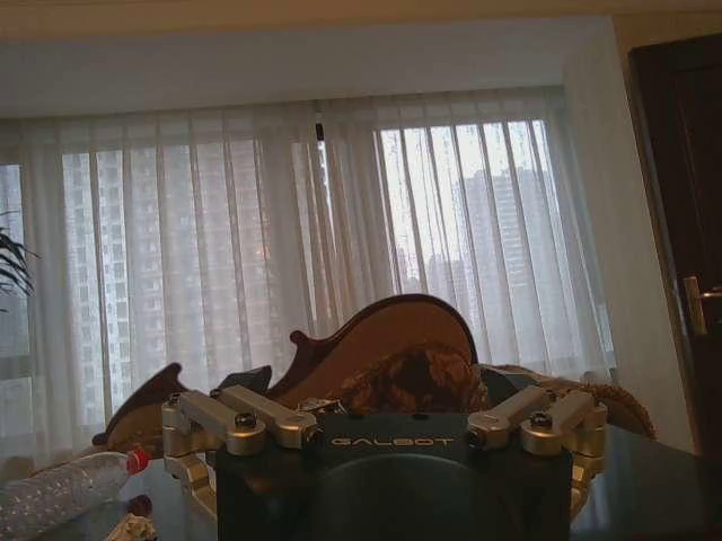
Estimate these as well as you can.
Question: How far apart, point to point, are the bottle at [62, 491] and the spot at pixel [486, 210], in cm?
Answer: 270.1

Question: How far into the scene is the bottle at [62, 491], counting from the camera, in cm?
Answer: 50.0

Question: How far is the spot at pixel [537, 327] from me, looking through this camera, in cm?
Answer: 275.4

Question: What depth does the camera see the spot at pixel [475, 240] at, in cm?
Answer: 280.6

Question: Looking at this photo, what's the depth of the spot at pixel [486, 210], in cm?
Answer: 284.1

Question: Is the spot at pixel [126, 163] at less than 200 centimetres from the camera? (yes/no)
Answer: No.

